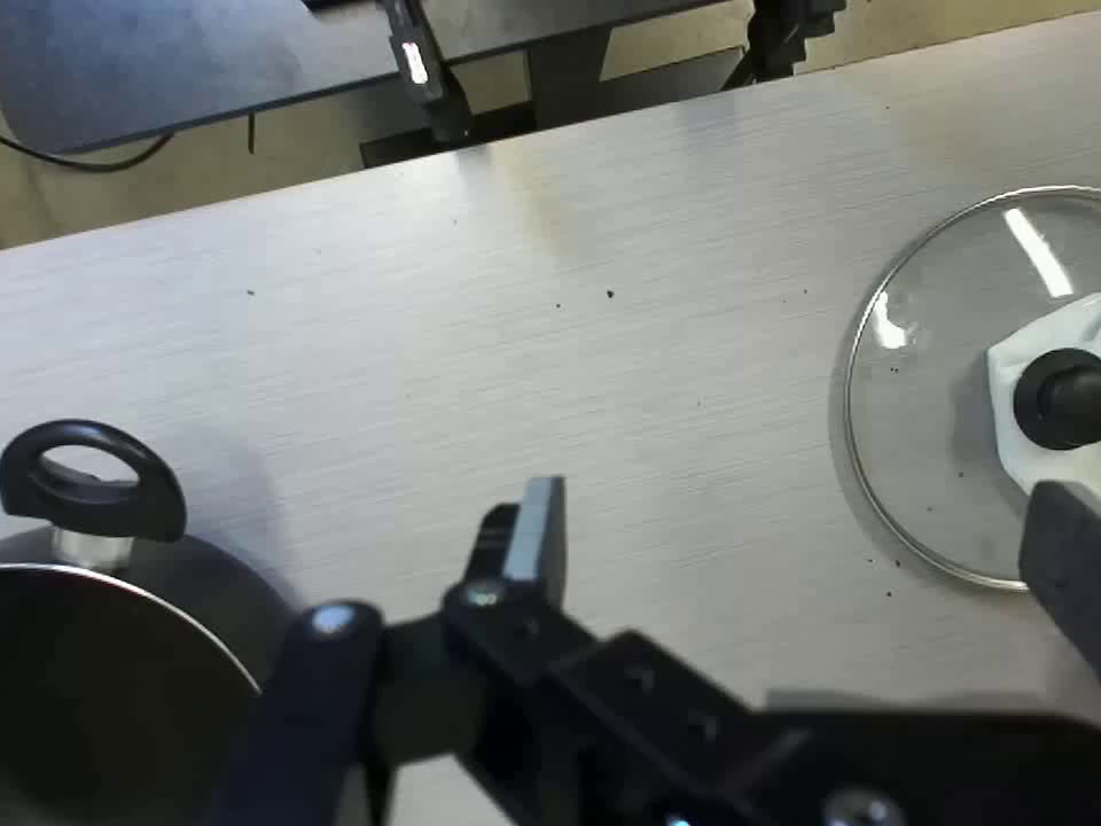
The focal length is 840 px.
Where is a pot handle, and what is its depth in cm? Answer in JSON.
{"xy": [60, 495], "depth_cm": 37.7}
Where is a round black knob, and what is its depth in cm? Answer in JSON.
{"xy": [1069, 388], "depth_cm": 49.3}
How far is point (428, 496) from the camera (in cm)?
51.7
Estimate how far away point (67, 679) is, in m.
0.489
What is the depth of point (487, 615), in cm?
10.9
